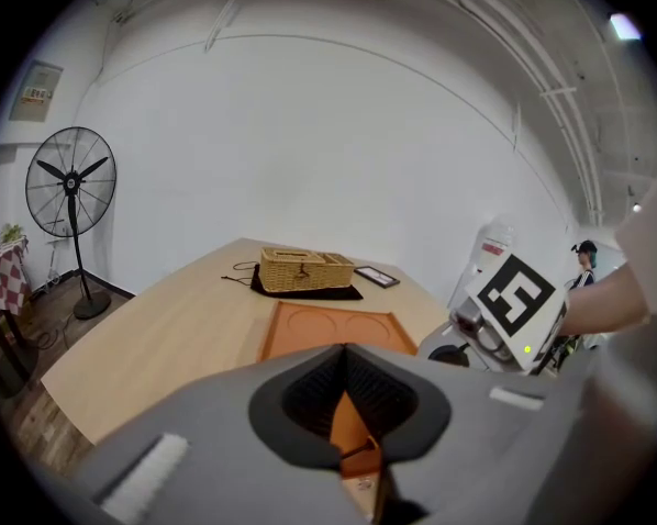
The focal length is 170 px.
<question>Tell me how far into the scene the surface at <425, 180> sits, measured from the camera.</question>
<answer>89.5 cm</answer>
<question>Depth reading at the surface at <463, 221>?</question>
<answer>100.0 cm</answer>
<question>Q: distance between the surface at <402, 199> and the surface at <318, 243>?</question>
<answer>58.6 cm</answer>
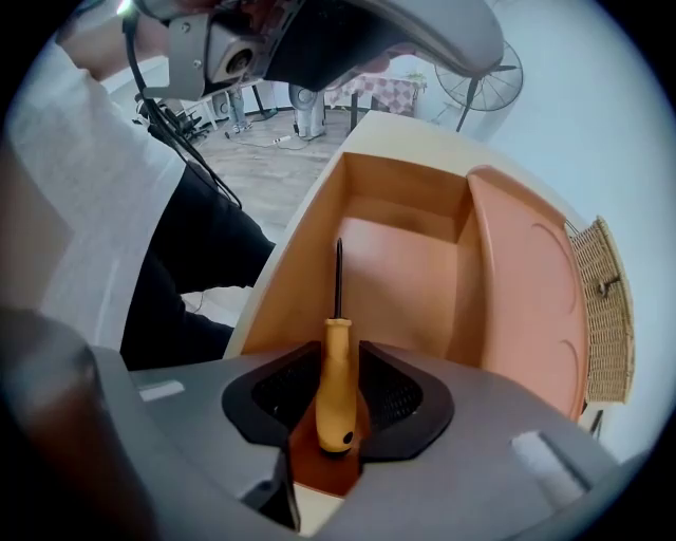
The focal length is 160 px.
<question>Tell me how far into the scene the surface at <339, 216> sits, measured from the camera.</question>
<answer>16.1 cm</answer>
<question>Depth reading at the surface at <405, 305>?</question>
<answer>12.9 cm</answer>
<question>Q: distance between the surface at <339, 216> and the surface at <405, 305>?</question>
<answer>10.7 cm</answer>
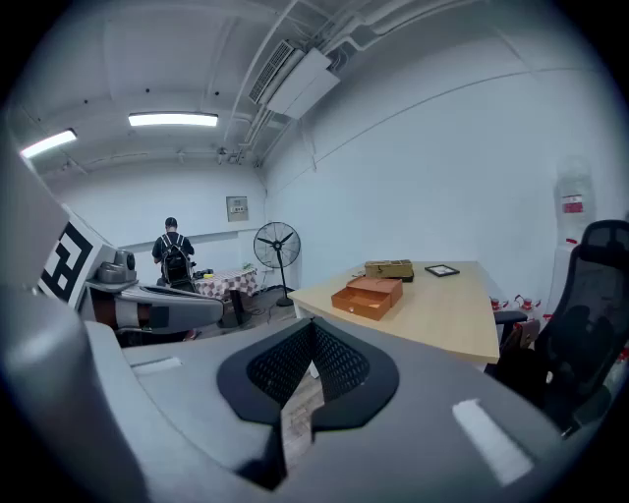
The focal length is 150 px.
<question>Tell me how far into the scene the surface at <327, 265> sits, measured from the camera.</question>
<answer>206.5 cm</answer>
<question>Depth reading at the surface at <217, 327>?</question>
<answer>176.5 cm</answer>
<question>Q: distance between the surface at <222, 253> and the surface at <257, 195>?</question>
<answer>154.4 cm</answer>
